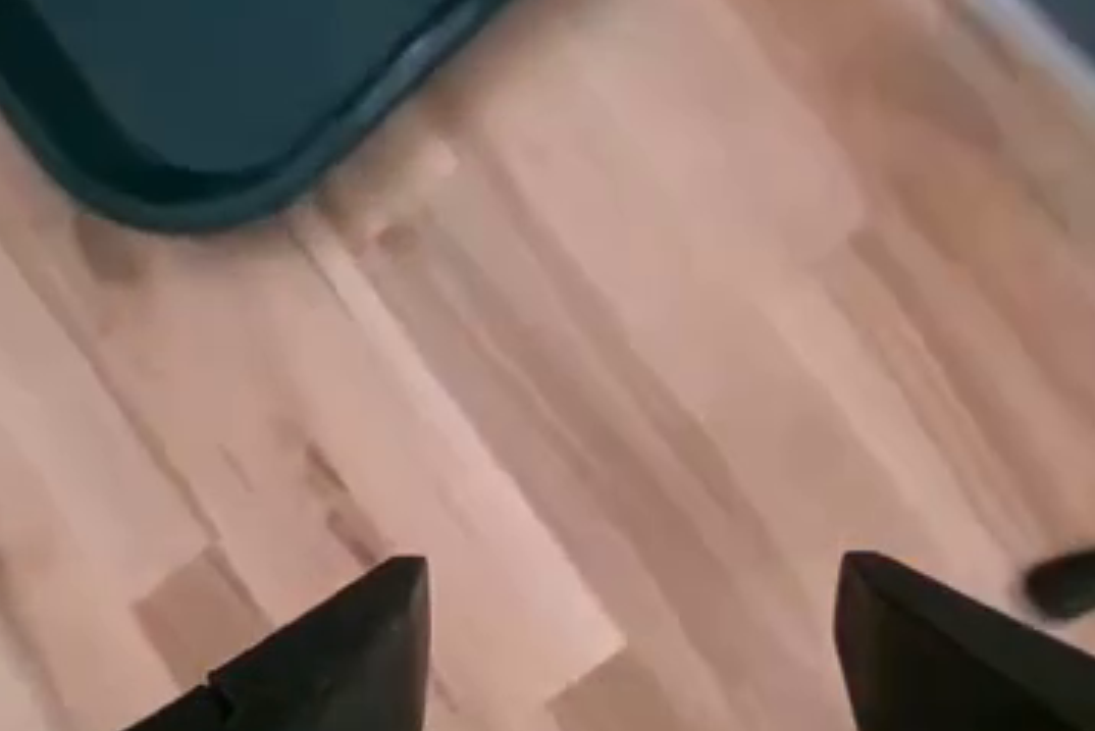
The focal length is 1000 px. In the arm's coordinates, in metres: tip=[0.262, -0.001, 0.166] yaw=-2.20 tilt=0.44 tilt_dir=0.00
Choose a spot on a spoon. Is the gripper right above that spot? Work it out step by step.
Spoon: pixel (1072, 585)
Spot straight below the gripper: (753, 485)
Offset right in the image ~ 0.085 m
Offset up in the image ~ -0.026 m
Image right, in the arm's axes = (cos(yaw), sin(yaw)) = (cos(-2.20), sin(-2.20)) = (-0.589, -0.808)
Image up, in the arm's axes = (-sin(yaw), cos(yaw)) = (0.808, -0.589)
Move = offset right * image right + offset up * image up = 0.085 * (-0.589, -0.808) + (-0.026) * (0.808, -0.589) = (-0.071, -0.053) m
New position = tip + move = (0.262, -0.001) + (-0.071, -0.053) = (0.191, -0.054) m
Length of the move = sqrt((-0.071)**2 + (-0.053)**2) = 0.089 m
Lined up (within 0.02 m)? 0.089 >= 0.02, so no
